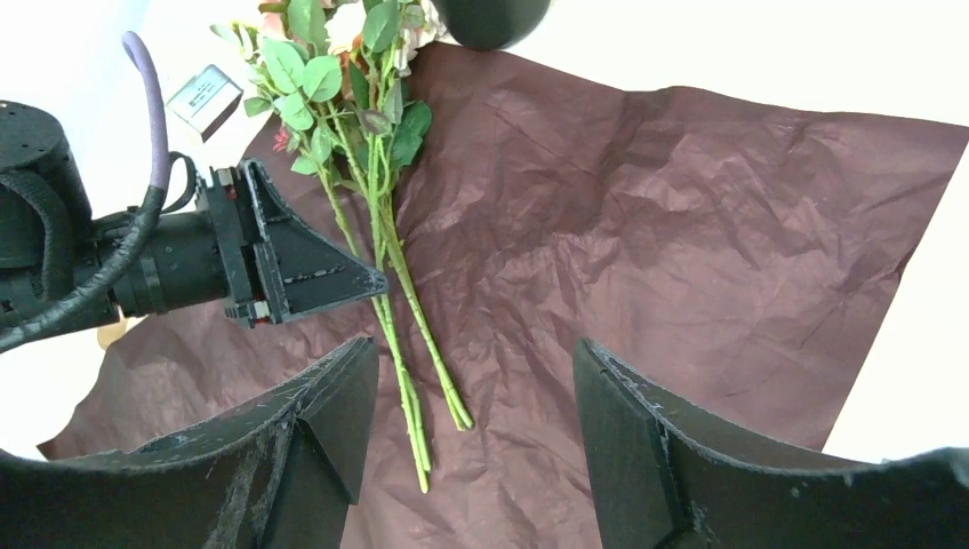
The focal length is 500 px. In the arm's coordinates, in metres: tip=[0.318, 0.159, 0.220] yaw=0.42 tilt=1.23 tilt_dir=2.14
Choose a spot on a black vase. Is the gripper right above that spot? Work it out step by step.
Black vase: pixel (489, 23)
Spot straight below the gripper: (590, 400)
Offset right in the image ≈ -0.053 m
Offset up in the image ≈ 0.298 m
Image right, in the arm's axes = (cos(yaw), sin(yaw)) = (cos(0.42), sin(0.42)) = (0.913, 0.408)
Image up, in the arm's axes = (-sin(yaw), cos(yaw)) = (-0.408, 0.913)
Move = offset right * image right + offset up * image up = -0.053 * (0.913, 0.408) + 0.298 * (-0.408, 0.913) = (-0.170, 0.250) m
New position = tip + move = (0.318, 0.159) + (-0.170, 0.250) = (0.148, 0.409) m
Distance to move = sqrt((-0.170)^2 + 0.250^2) = 0.302 m
Lined up (within 0.02 m)? 0.302 >= 0.02, so no
